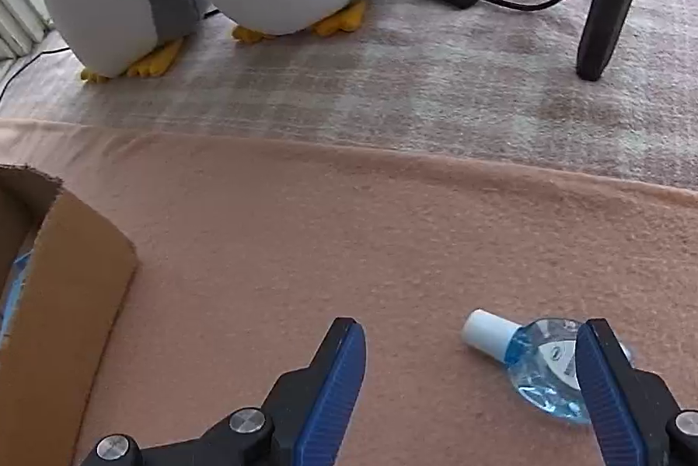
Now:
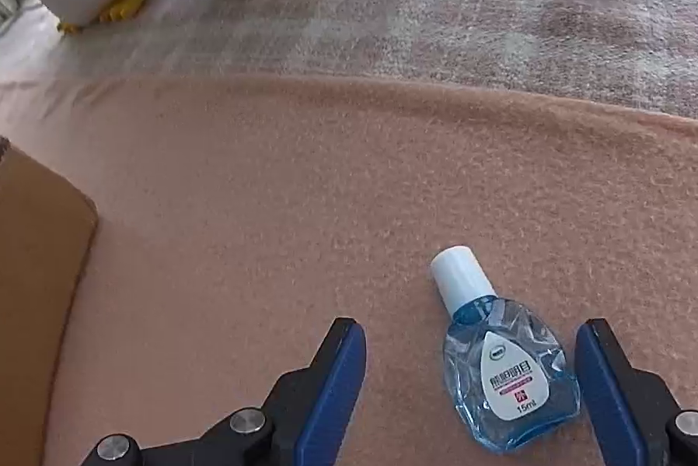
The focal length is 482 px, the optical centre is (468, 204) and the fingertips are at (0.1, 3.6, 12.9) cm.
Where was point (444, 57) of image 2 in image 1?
[461, 134]
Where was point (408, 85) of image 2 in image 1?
[432, 159]
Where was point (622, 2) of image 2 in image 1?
[608, 88]
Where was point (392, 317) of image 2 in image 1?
[424, 349]
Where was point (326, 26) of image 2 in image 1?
[355, 102]
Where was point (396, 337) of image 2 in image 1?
[428, 364]
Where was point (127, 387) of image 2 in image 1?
[165, 414]
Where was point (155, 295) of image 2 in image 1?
[199, 330]
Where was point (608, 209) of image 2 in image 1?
[597, 259]
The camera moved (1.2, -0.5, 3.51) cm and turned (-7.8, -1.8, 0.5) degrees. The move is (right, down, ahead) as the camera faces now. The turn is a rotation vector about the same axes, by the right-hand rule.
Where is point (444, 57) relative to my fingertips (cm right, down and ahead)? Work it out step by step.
In image 1: (461, 134)
Lens distortion: small
With the camera's turn undone = (461, 134) rotated by (7.8, 1.8, -0.5) degrees = (475, 65)
Parallax in x = 475 - 444 = 31 px
Pixels from centre = 475 - 468 = 7 px
Depth = (focal length · move right - pixels from centre · move ahead) / parallax = (482 · 1.2 - 7 · 3.51) / 31 = (578.4 - 24.57) / 31 = 553.83 / 31 = 17.9 cm
Right of the camera ≈ -0.9 cm
Down from the camera ≈ -5.7 cm
From the fingertips = (right, down, depth) - fingertips = (-0.9, -5.7, 17.9) - (0.1, 3.6, 12.9) = (-1.0, -9.3, 5.0) cm
Is that point where the fingertips would close? no
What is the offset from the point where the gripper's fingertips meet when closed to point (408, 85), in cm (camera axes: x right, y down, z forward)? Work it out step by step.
In image 1: (432, 159)
Lens distortion: small
With the camera's turn undone = (432, 159) rotated by (7.8, 1.8, -0.5) degrees = (446, 92)
Parallax in x = 446 - 408 = 38 px
Pixels from centre = 446 - 468 = -22 px
Depth = (focal length · move right - pixels from centre · move ahead) / parallax = (482 · 1.2 - (-22) · 3.51) / 38 = (578.4 - (-77.22)) / 38 = 655.62 / 38 = 17.3 cm
Right of the camera ≈ -2.2 cm
Down from the camera ≈ -4.4 cm
From the fingertips = (right, down, depth) - fingertips = (-2.2, -4.4, 17.3) - (0.1, 3.6, 12.9) = (-2.3, -8.0, 4.4) cm
Is that point where the fingertips would close? no
